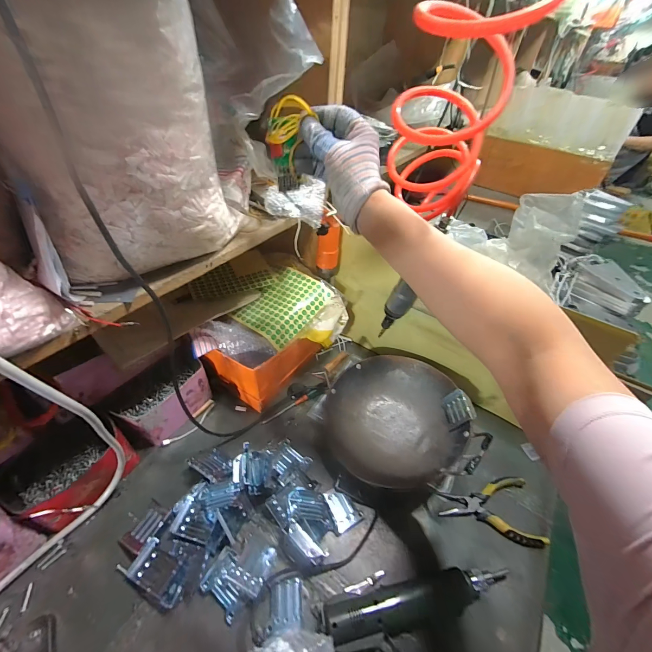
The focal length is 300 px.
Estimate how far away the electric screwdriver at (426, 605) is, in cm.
38.0
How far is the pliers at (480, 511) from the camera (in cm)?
47.1
